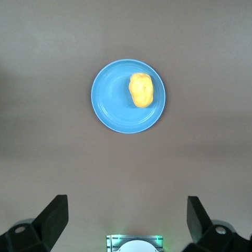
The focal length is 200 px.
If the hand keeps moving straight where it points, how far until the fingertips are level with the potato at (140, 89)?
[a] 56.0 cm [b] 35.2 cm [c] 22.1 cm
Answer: [b]
